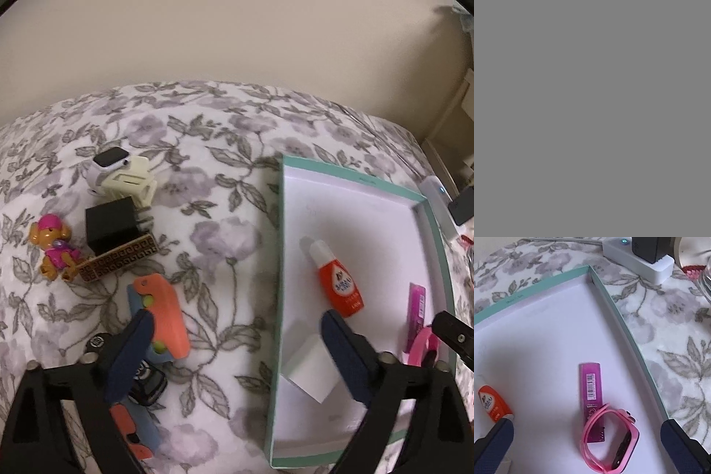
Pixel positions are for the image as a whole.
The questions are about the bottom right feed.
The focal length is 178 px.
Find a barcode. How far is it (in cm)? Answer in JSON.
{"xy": [591, 392], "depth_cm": 17.2}
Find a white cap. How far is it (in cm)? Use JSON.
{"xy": [479, 382], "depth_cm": 19.3}
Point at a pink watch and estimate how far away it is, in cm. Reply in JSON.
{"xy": [611, 444], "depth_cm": 16.2}
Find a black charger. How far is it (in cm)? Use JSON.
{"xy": [651, 239], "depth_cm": 16.3}
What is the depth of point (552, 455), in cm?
16.7
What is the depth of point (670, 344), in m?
0.189
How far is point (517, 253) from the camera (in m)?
0.310
